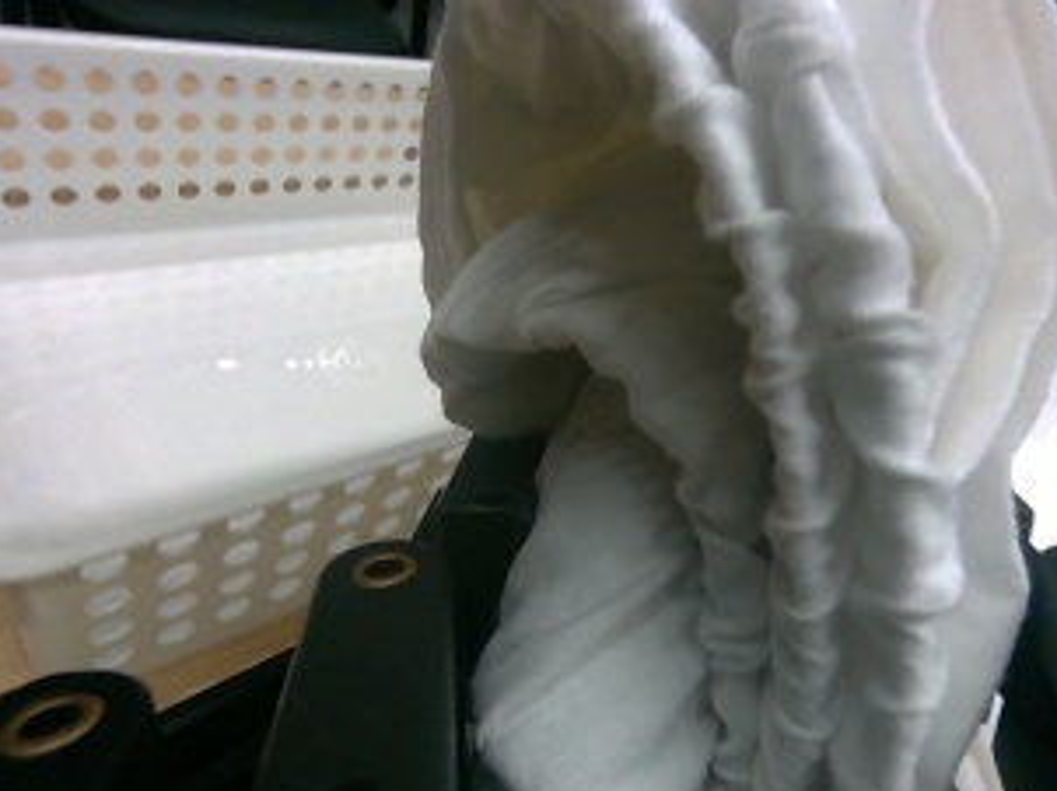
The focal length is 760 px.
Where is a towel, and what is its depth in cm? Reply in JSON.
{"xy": [757, 215], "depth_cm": 5.7}
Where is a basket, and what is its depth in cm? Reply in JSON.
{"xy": [169, 428], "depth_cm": 26.7}
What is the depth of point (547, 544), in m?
0.077
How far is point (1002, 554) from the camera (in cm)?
6.6
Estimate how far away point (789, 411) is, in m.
0.059
